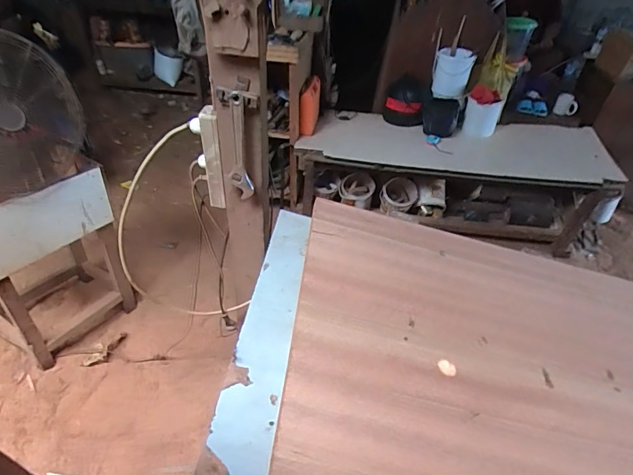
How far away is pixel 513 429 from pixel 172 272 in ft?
5.74

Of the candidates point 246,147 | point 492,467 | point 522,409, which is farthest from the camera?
point 246,147

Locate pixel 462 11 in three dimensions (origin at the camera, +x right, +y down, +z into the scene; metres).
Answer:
(0.620, -0.962, 1.758)

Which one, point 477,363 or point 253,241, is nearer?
point 477,363

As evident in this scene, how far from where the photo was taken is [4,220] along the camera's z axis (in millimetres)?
1168

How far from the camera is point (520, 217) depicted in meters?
2.16

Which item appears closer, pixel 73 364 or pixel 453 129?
pixel 73 364

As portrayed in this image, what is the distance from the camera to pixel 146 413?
1421 millimetres

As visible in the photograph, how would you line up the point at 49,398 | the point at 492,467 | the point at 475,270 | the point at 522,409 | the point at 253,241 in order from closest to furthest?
the point at 492,467 → the point at 522,409 → the point at 475,270 → the point at 253,241 → the point at 49,398

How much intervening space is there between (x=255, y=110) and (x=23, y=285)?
1.54 meters

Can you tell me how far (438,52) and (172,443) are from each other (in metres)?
1.92

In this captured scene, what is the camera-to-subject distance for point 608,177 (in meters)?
1.80

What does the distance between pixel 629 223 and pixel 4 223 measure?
9.700ft

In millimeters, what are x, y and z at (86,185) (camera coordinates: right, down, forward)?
(-781, -177, 1367)

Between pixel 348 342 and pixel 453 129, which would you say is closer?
pixel 348 342

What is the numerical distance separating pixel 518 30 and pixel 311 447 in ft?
6.63

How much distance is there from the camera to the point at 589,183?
6.039 ft

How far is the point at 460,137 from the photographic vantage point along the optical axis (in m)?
2.06

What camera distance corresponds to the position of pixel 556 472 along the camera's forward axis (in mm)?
494

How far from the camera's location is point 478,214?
231.1 cm

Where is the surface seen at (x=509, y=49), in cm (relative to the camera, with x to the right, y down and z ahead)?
(87.8, -85.8, 188.6)

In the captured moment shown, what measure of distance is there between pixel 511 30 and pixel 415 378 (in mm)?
1830

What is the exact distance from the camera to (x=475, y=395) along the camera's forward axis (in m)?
0.56
